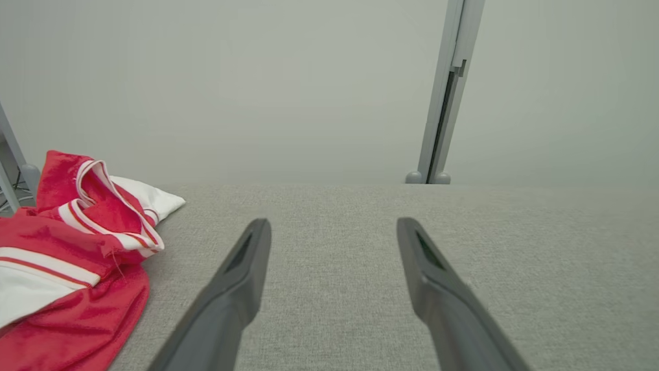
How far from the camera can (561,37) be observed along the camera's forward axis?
65.2 centimetres

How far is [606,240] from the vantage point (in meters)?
0.336

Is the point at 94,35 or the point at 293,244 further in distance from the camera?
the point at 94,35

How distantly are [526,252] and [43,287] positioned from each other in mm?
428

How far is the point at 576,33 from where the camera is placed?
2.120ft

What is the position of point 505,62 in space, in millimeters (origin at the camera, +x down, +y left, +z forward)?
(-264, -377, 679)

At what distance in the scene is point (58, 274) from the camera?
0.247 metres

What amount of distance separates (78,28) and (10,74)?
20.6 cm

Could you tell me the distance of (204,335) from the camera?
0.063m

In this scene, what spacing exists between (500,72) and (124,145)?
0.879m

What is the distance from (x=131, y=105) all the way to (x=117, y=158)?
148 mm

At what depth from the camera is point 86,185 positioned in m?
0.323

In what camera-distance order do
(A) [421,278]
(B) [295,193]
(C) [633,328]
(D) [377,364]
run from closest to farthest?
1. (A) [421,278]
2. (D) [377,364]
3. (C) [633,328]
4. (B) [295,193]

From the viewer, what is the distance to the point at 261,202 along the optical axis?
41.0 centimetres

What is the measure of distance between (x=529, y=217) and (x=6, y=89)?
104.7cm

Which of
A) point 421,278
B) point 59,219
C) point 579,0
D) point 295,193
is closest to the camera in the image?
point 421,278

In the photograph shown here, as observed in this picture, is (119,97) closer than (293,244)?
No

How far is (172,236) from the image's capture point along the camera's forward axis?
342 mm

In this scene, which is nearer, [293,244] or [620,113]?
[293,244]

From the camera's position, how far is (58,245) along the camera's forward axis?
0.263 m

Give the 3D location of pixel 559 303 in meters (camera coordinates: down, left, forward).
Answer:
(0.100, -0.195, 0.253)

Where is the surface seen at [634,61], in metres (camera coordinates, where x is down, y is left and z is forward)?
(-0.277, -0.672, 0.666)

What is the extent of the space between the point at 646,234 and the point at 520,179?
18.76 inches
